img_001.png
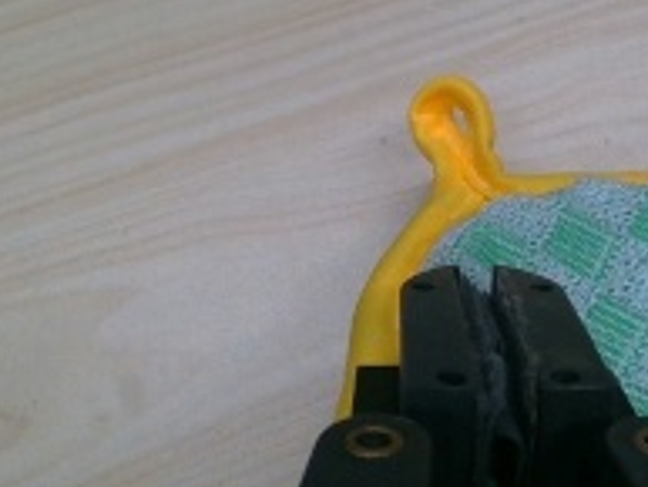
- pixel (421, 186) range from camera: 0.173m.
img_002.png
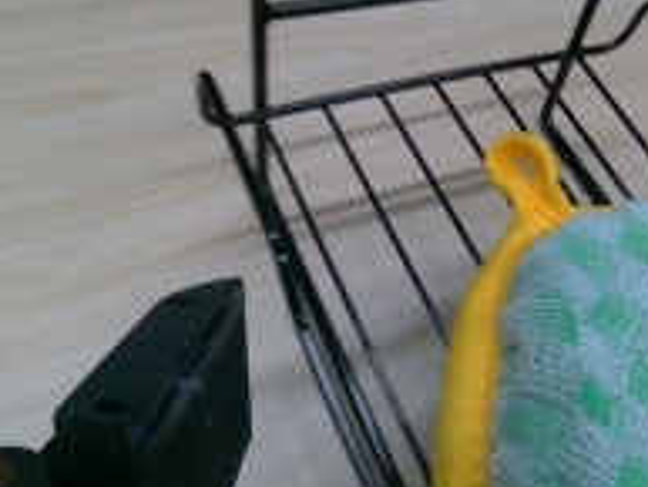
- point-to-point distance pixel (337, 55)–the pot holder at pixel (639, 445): 0.192m.
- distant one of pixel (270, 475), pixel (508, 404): Pixel (270, 475).
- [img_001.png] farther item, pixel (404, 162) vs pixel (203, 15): Pixel (203, 15).
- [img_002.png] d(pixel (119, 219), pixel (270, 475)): 0.090m.
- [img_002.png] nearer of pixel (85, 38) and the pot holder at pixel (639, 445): The pot holder at pixel (639, 445).
